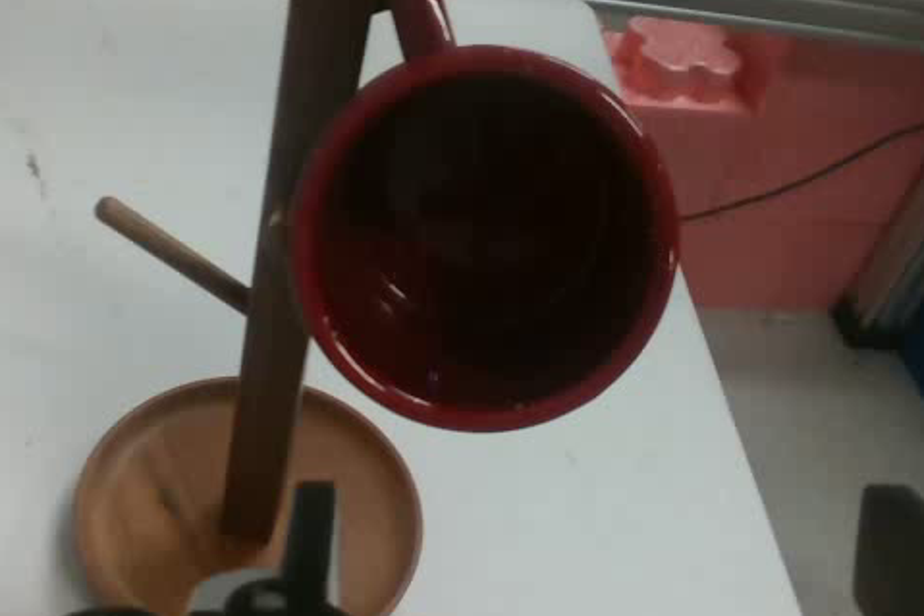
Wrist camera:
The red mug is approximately 3.8 inches in width.
